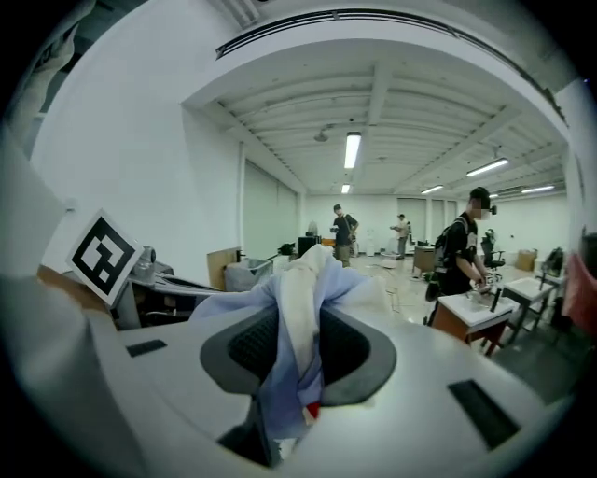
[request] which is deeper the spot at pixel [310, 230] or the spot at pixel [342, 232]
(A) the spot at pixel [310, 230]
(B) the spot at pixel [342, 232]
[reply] (A)
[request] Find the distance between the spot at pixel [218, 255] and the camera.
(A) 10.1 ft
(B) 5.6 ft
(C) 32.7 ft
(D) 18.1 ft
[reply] (B)
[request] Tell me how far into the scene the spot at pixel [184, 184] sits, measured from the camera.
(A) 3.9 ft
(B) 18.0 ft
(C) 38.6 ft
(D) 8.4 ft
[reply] (A)
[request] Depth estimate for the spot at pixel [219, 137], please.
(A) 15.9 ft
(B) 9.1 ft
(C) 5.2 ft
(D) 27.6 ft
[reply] (C)
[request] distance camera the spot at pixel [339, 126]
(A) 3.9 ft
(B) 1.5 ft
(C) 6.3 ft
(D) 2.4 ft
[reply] (C)
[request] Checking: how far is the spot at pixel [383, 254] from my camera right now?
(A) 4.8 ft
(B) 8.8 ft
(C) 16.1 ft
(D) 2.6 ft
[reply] (C)
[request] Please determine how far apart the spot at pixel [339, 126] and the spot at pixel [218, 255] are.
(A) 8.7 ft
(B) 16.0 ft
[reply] (A)
